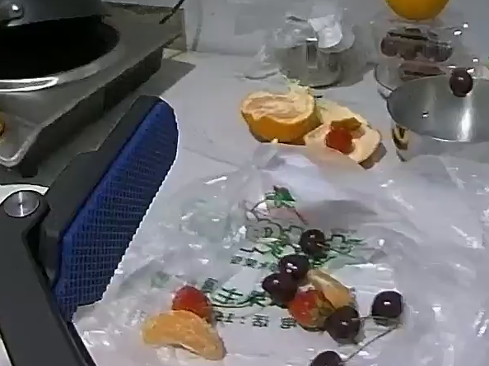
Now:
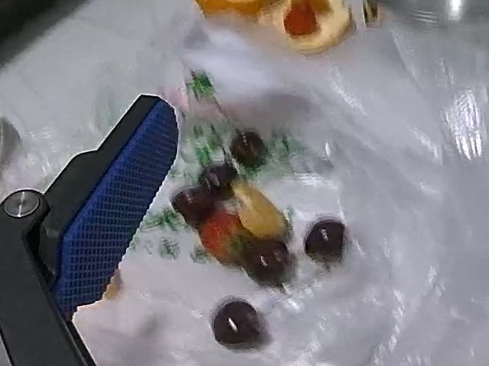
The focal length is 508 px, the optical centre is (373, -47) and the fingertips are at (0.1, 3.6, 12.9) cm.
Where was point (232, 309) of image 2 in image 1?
[324, 358]
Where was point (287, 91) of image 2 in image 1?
[348, 202]
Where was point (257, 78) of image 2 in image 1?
[324, 193]
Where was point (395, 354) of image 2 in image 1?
out of view
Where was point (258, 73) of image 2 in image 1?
[325, 189]
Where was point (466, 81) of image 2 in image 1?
out of view
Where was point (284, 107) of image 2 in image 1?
[343, 211]
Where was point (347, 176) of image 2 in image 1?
[399, 262]
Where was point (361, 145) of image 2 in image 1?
[409, 239]
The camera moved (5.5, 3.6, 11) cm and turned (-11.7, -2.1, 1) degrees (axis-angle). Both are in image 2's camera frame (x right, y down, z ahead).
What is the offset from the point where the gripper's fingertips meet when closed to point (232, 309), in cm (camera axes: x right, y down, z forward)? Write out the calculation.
Match in image 1: (324, 358)
Lens distortion: too large to triangulate
Depth ≈ 20.2 cm
Right of the camera ≈ -7.1 cm
Down from the camera ≈ 17.9 cm
Offset = (right, down, depth) - fingertips = (-7.1, 17.9, 20.2) - (0.1, 3.6, 12.9) = (-7.2, 14.3, 7.3) cm
If I closed now, would that point be between the fingertips? no
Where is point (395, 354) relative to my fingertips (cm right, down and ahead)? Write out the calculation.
Match in image 1: out of view, so can't triangulate
Depth ≈ 20.1 cm
Right of the camera ≈ 1.1 cm
Down from the camera ≈ 20.6 cm
Offset = (right, down, depth) - fingertips = (1.1, 20.6, 20.1) - (0.1, 3.6, 12.9) = (1.0, 17.0, 7.2) cm
If I closed now, would that point be between the fingertips? no
